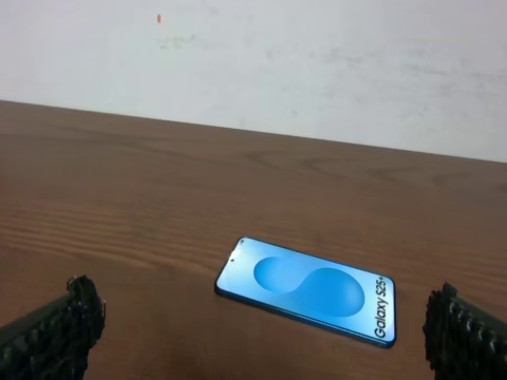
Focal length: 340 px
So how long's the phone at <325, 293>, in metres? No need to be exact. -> 0.16m.
